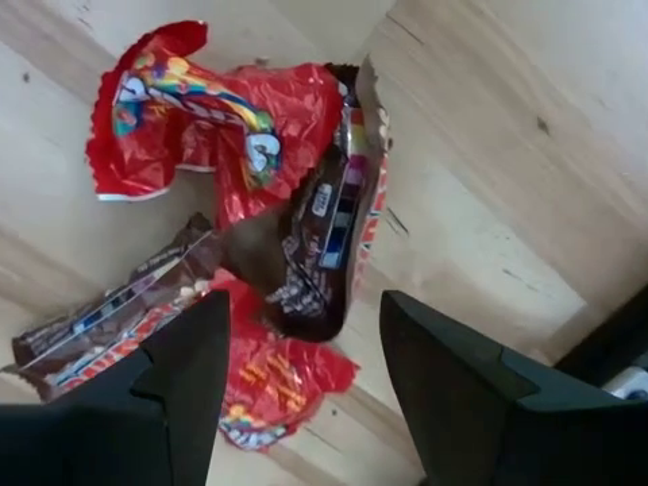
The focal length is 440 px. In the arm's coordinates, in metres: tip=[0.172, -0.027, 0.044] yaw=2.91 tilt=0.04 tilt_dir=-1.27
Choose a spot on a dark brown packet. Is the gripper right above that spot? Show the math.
Dark brown packet: pixel (72, 338)
Going straight down, the gripper lands at: (311, 270)
Error right in the picture ~ -0.082 m
Error up in the picture ~ -0.030 m
Picture right, in the arm's axes = (cos(yaw), sin(yaw)) = (cos(2.91), sin(2.91)) = (-0.973, 0.230)
Picture up, in the arm's axes = (-sin(yaw), cos(yaw)) = (-0.230, -0.973)
Move = error right * picture right + error up * picture up = -0.082 * (-0.973, 0.230) + (-0.030) * (-0.230, -0.973) = (0.087, 0.010) m
Goal = tip + move = (0.172, -0.027) + (0.087, 0.010) = (0.259, -0.017) m
Length of the move = sqrt(0.087**2 + 0.010**2) = 0.088 m
Lined up (within 0.02 m)? 0.088 >= 0.02, so no
